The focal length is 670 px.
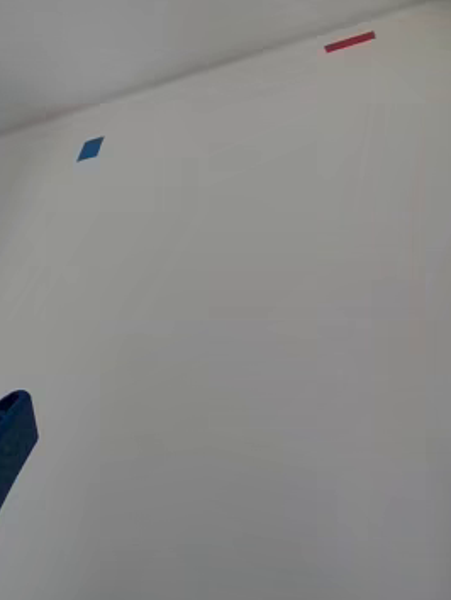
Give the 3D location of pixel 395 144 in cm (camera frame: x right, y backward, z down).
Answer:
(10.8, -40.9, -9.9)

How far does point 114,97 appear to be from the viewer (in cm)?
64.0

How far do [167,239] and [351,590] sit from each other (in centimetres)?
24.8

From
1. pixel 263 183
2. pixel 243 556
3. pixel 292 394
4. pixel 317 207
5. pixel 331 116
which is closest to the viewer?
pixel 243 556

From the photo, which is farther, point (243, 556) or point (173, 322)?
point (173, 322)

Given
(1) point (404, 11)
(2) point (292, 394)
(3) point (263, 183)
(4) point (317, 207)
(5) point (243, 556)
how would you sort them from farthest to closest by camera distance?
(1) point (404, 11) > (3) point (263, 183) > (4) point (317, 207) > (2) point (292, 394) > (5) point (243, 556)

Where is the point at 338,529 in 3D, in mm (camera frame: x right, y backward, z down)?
(40, -240, 79)

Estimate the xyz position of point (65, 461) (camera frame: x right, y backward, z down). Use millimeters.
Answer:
(-70, -313, 70)

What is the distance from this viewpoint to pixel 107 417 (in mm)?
323

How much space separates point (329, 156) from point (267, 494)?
23.9 cm

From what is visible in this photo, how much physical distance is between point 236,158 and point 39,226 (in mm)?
151

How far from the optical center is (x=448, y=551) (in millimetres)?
220

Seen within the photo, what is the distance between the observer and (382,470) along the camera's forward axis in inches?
9.84

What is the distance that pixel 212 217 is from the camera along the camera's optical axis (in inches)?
16.52

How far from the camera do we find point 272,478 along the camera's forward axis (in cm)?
26.5

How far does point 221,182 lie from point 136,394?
0.178 metres

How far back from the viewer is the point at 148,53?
0.608 m

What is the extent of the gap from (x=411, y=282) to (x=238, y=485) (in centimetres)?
12.4

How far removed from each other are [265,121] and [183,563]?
1.107ft

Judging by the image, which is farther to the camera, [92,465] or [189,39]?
[189,39]

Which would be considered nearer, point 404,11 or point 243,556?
point 243,556

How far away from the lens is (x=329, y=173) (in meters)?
0.412

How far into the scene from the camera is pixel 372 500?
0.243 m
